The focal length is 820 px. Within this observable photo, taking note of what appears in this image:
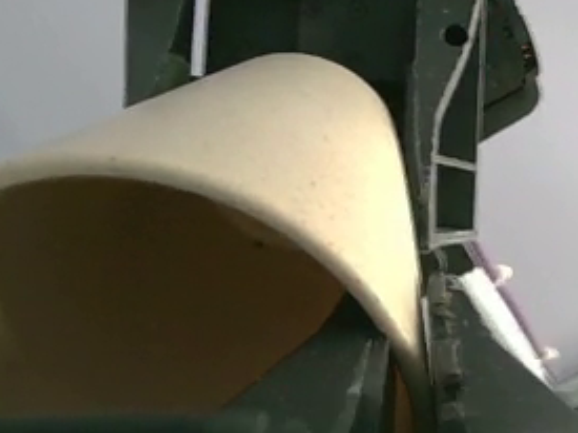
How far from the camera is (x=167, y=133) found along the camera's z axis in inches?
4.66

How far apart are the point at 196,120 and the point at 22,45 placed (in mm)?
697

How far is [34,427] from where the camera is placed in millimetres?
37

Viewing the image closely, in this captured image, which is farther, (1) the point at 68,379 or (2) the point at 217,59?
(2) the point at 217,59

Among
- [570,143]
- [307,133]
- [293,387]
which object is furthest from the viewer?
[570,143]

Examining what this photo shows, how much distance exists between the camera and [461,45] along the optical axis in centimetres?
24.2

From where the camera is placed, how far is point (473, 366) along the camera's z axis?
96 mm

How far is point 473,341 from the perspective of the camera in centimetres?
10.5

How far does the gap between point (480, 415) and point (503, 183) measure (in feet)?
2.506

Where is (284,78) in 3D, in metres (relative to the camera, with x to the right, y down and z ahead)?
(-0.001, -0.029, 0.176)

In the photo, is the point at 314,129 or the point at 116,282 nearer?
the point at 314,129

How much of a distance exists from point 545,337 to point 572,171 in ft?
0.614

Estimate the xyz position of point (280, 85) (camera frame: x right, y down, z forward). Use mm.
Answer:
(-1, -27, 168)

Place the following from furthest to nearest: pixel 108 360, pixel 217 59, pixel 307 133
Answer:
pixel 217 59 → pixel 108 360 → pixel 307 133

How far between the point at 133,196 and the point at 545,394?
0.113 metres

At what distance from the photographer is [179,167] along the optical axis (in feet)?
0.343

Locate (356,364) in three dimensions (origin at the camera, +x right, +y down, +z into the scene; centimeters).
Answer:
(0.8, 1.8, 9.9)

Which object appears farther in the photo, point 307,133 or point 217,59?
point 217,59

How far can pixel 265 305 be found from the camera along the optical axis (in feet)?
0.617

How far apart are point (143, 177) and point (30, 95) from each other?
0.721 m

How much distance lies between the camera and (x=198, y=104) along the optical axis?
14.0 cm

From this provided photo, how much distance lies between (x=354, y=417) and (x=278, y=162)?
4.5cm

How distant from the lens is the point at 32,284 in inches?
6.08
